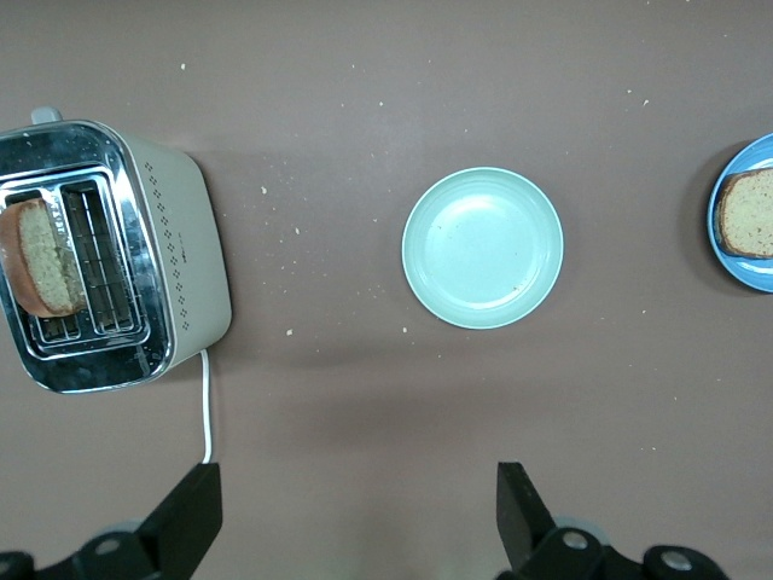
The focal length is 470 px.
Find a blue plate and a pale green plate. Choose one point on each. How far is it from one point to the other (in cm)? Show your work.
Blue plate: at (745, 272), depth ≈ 58.5 cm
Pale green plate: at (483, 248), depth ≈ 59.2 cm
Gap across the image ≈ 33.2 cm
Depth gap = 59.2 - 58.5 = 0.7 cm
Straight-line distance = √(gap across the image² + depth gap²) = √(33.2² + 0.7²) = 33.2 cm
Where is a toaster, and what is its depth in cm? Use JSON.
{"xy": [109, 261], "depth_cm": 43.8}
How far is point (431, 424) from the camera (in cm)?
63.3
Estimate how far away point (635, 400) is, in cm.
62.3
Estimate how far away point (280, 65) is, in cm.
56.8
